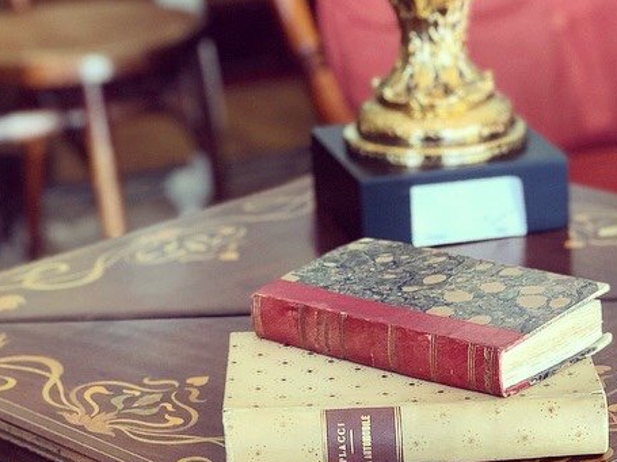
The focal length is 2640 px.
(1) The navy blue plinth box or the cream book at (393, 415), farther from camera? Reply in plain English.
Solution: The navy blue plinth box is the farther one.
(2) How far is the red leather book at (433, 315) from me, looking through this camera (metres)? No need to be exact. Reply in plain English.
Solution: Estimated at 1.5 m.
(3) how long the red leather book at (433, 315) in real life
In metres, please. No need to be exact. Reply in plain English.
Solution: I make the red leather book at (433, 315) about 0.2 m.
